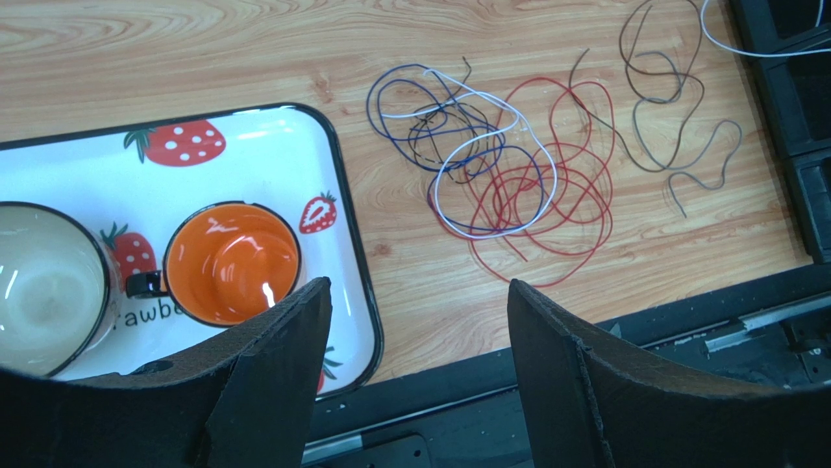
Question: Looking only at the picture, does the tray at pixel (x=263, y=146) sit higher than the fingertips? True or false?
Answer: True.

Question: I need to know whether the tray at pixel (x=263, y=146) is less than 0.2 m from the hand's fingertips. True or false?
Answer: False.

